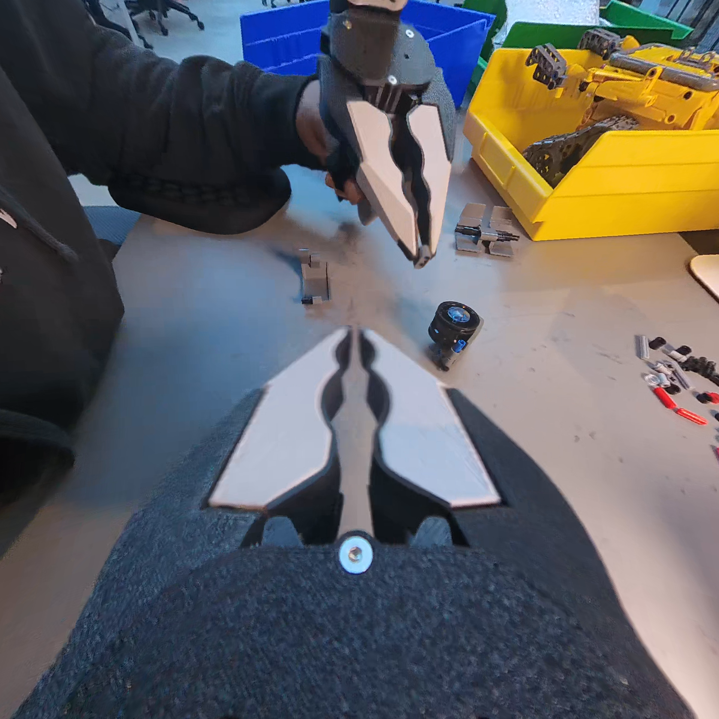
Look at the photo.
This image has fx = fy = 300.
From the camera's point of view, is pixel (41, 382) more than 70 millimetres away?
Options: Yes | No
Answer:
Yes
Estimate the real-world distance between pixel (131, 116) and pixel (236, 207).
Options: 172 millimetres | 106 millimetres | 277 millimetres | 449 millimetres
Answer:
106 millimetres
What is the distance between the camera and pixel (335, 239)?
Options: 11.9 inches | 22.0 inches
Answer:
11.9 inches
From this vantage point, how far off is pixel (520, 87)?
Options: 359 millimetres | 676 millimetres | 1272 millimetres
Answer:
359 millimetres
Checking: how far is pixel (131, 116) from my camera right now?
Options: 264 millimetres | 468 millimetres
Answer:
264 millimetres
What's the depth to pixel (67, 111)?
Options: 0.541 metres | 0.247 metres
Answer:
0.247 metres
